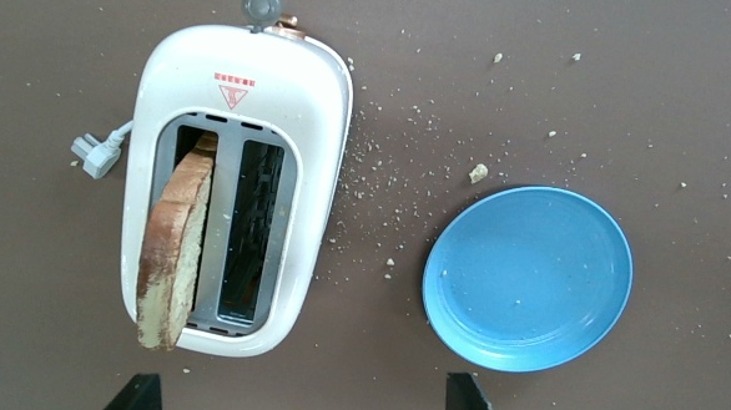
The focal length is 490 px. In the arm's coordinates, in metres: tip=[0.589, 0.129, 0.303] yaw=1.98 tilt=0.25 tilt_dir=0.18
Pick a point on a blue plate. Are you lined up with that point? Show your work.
Blue plate: at (529, 277)
Spot straight below the gripper: (343, 160)
Offset right in the picture ≈ 0.183 m
Offset up in the picture ≈ -0.119 m
Picture right, in the arm's axes = (cos(yaw), sin(yaw)) = (cos(1.98), sin(1.98)) = (-0.398, 0.917)
Picture up, in the arm's axes = (-sin(yaw), cos(yaw)) = (-0.917, -0.398)
Move = offset right × picture right + offset up × picture up = 0.183 × (-0.398, 0.917) + (-0.119) × (-0.917, -0.398) = (0.036, 0.215) m
New position = tip + move = (0.589, 0.129) + (0.036, 0.215) = (0.625, 0.344) m
Distance to move = √(0.036² + 0.215²) = 0.218 m
Lined up (within 0.02 m)? 0.218 ≥ 0.02, so no
